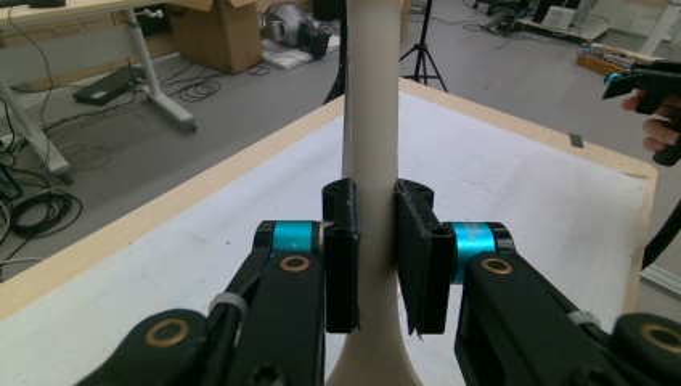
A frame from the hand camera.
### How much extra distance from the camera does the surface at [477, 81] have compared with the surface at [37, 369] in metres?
Roughly 2.00 m

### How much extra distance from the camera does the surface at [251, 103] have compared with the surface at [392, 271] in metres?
Roughly 1.88 m

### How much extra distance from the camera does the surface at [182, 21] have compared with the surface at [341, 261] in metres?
Roughly 2.09 m

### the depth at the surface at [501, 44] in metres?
Roughly 2.87 m

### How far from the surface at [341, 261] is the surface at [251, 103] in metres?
Roughly 2.04 m

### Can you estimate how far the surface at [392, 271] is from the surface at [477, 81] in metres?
Roughly 2.52 m

